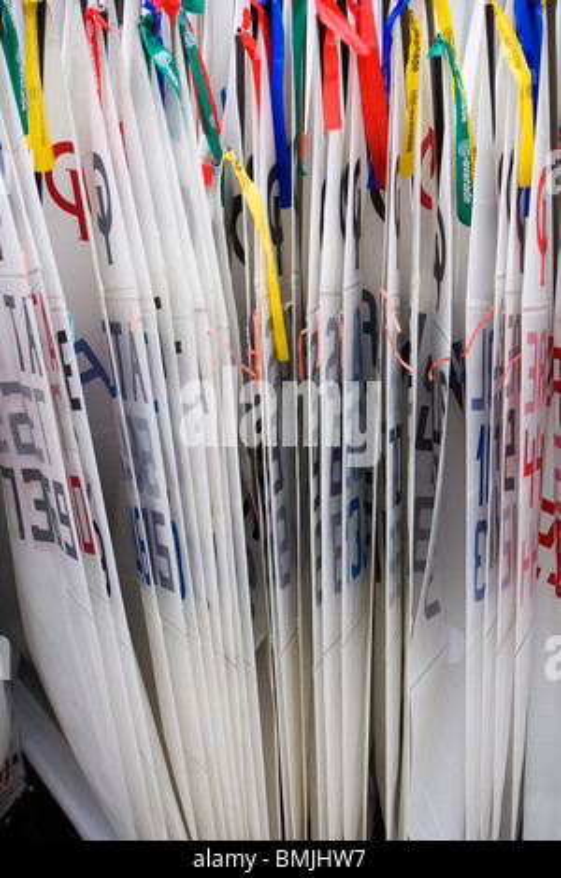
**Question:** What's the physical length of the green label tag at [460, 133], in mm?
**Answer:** approx. 422 mm

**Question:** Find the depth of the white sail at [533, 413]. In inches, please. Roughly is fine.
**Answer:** approx. 81 in

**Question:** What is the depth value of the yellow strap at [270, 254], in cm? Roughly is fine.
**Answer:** approx. 198 cm

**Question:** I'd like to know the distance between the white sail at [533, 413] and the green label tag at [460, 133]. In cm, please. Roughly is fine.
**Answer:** approx. 66 cm

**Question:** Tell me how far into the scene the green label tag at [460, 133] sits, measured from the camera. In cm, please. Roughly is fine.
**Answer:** approx. 191 cm

